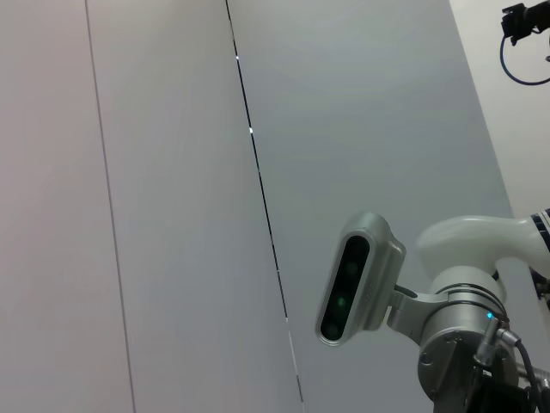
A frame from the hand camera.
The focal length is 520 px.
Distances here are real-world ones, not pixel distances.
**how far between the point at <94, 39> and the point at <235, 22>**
44.3 centimetres

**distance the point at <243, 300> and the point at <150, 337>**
24.3 centimetres

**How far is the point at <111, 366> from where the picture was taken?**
56.4 centimetres

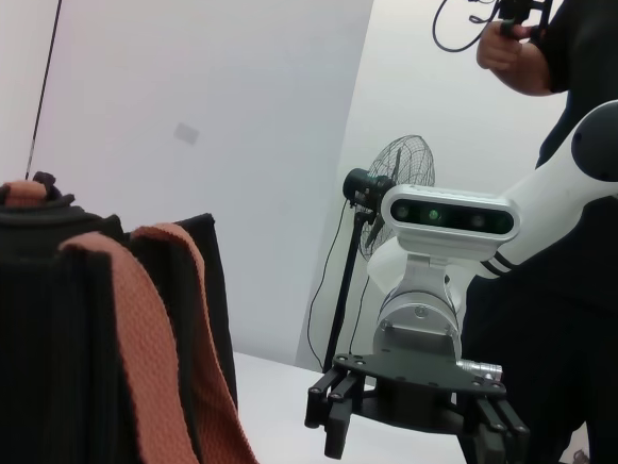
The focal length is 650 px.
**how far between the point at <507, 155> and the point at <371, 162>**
45.7 centimetres

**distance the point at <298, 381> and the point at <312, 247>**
17.5 centimetres

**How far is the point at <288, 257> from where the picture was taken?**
85.9 centimetres

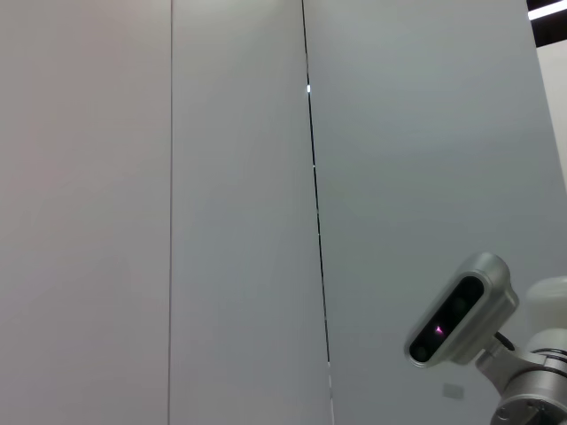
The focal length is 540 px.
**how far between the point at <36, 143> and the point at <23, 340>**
17.0 centimetres

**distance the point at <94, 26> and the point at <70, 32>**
3.9 centimetres

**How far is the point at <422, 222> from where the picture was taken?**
90.7 centimetres

